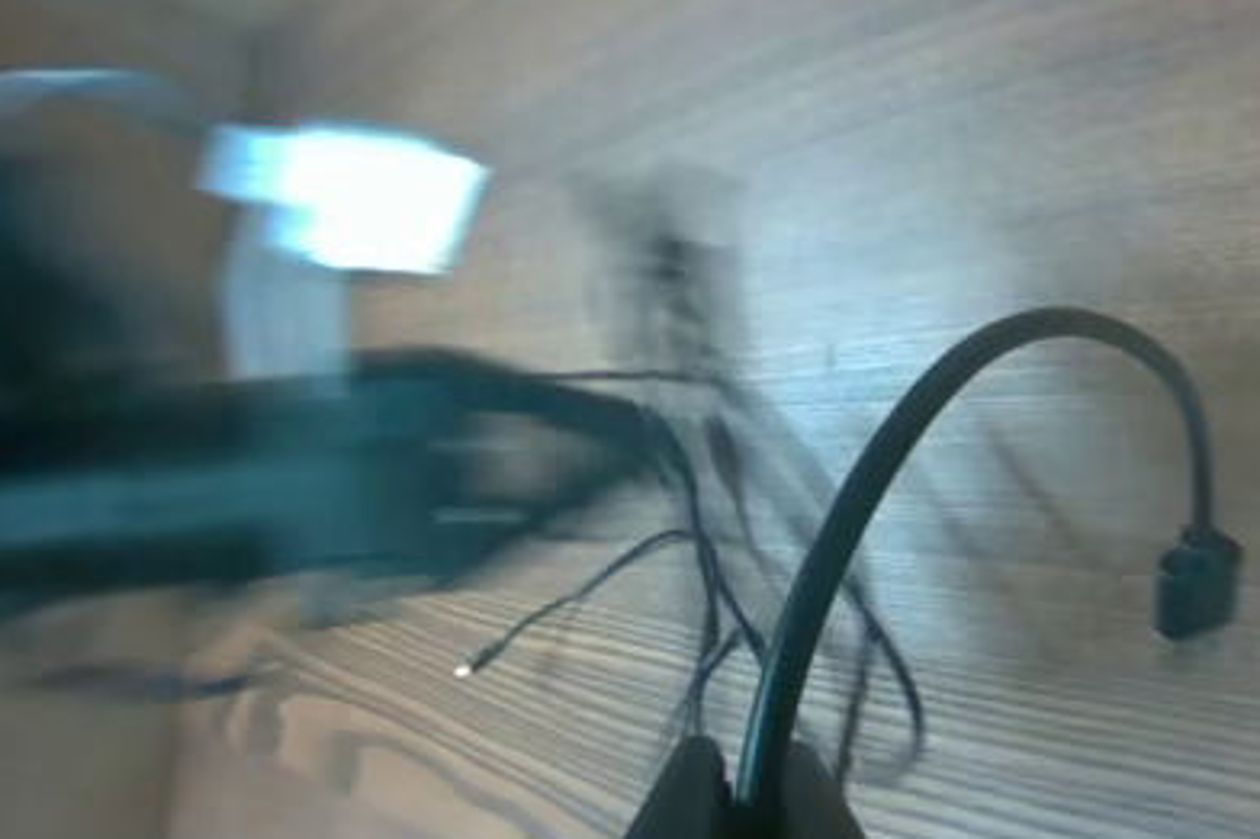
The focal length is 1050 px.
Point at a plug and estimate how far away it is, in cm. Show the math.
Location: (1197, 586)
Edges: (1197, 544), (1197, 634)
Apparent span = 634 - 544 = 90 px
Actual span ≈ 3.0 cm
Distance from the camera = focal length × actual span / apparent span = 1050 × 3.0 / 90 = 35.0 cm
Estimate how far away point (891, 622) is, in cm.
43.0
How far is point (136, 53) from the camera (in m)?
0.921
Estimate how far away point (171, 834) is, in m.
0.897
